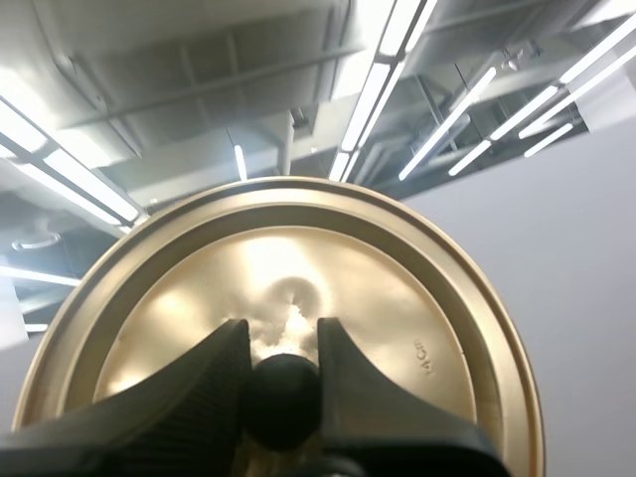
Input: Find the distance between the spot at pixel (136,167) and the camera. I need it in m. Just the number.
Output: 2.497
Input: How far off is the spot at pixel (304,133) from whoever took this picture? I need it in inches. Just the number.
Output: 109.7
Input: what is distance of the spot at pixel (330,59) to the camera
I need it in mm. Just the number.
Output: 1980
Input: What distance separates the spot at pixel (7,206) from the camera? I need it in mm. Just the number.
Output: 2163
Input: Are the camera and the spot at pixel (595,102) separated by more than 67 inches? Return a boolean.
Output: true
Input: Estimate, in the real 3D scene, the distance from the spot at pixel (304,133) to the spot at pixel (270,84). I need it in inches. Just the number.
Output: 29.4
